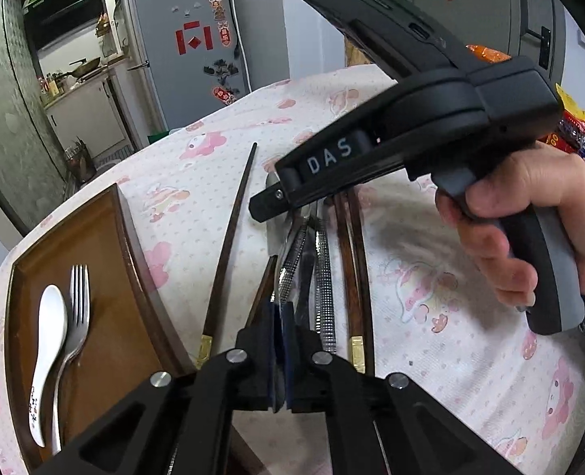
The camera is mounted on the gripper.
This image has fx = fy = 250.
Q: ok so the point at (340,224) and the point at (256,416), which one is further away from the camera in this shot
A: the point at (340,224)
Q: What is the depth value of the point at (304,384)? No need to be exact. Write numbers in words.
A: seven centimetres
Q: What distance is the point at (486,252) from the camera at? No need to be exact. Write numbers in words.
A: nine centimetres
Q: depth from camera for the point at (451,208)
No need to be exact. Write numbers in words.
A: ten centimetres
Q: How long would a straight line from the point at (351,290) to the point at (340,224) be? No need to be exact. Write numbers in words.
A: six centimetres
